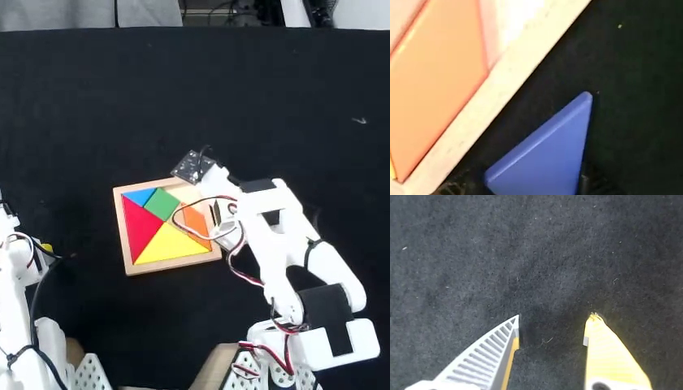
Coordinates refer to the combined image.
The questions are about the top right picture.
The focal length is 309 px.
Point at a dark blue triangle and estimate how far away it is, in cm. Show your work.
Pixel: (545, 172)
Endpoints: (500, 158), (581, 174)
Apparent size = √((581 - 500)² + (174 - 158)²) = 83 px
Actual size ≈ 3.1 cm
Distance from the camera = focal length × actual size / apparent size = 309 × 3.1 / 83 = 11.5 cm
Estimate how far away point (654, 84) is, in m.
0.106
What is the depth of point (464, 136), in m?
0.108
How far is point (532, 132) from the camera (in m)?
0.112
